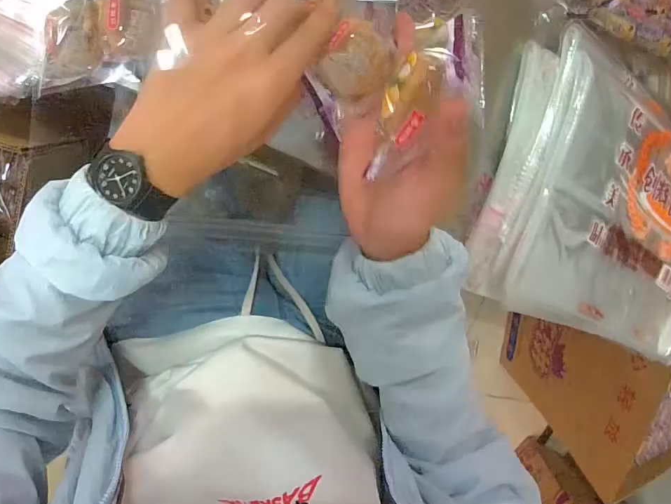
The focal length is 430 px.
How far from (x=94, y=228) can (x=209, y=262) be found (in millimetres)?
219

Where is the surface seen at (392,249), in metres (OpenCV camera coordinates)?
(0.037, -0.001, 0.274)

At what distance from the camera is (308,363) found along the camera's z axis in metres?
0.38

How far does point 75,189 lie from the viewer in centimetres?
21.6

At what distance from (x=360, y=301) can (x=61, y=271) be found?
193 millimetres

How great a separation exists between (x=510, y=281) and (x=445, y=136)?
214 mm

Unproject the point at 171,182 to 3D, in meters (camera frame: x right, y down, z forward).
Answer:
(-0.094, -0.041, 0.235)

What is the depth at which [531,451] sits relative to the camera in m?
1.34

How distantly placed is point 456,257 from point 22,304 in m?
0.29

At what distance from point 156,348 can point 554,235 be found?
410 mm

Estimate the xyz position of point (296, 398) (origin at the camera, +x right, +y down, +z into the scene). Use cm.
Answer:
(-2.8, 12.1, 34.5)

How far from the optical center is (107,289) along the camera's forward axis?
229 millimetres

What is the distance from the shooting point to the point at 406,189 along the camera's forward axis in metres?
0.25

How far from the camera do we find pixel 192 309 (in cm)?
40.9

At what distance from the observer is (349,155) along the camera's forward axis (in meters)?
0.29

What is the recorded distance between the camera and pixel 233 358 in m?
0.36

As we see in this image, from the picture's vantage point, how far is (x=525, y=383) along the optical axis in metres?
1.08
